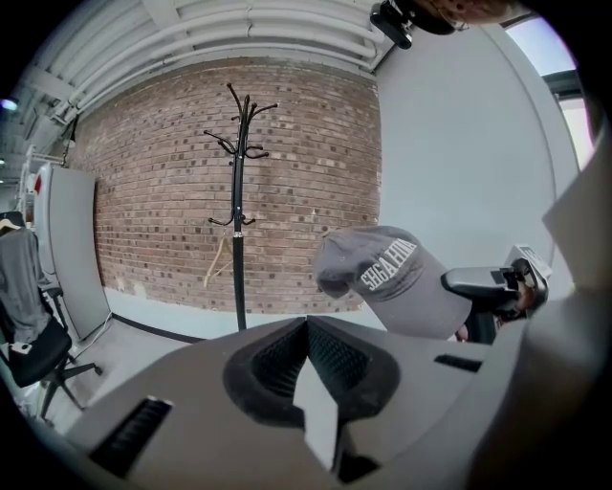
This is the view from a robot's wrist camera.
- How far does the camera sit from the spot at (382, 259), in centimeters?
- 15.7 cm.
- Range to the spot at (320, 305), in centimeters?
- 114.9 cm.
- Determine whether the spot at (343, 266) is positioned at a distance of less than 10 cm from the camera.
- No.
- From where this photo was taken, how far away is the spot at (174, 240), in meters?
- 0.866 m.
